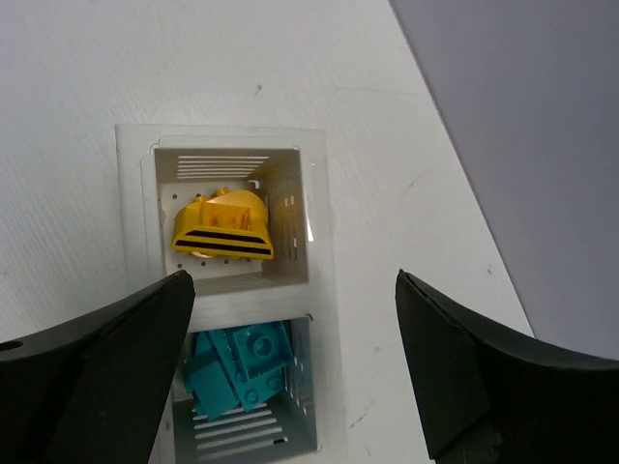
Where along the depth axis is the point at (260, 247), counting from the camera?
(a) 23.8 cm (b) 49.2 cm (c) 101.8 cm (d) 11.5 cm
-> a
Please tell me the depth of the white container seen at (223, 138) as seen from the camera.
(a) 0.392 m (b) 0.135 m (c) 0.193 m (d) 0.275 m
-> c
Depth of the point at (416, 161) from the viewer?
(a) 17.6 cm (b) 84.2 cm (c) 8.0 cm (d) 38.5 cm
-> d
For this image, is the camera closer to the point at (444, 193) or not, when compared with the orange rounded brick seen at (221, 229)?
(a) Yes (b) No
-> b
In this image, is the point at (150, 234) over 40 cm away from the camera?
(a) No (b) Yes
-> a
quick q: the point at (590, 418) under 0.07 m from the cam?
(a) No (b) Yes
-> b
